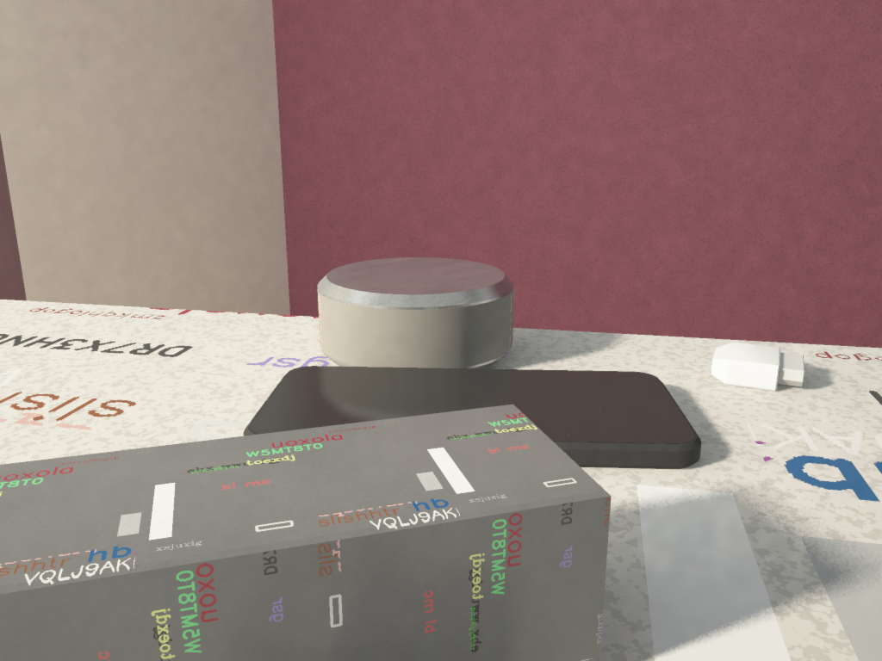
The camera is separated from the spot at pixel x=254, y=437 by 15.3 centimeters.
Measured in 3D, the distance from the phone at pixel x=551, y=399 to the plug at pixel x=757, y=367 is 8.9 centimeters.
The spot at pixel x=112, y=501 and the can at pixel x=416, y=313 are 17.1 centimeters apart.
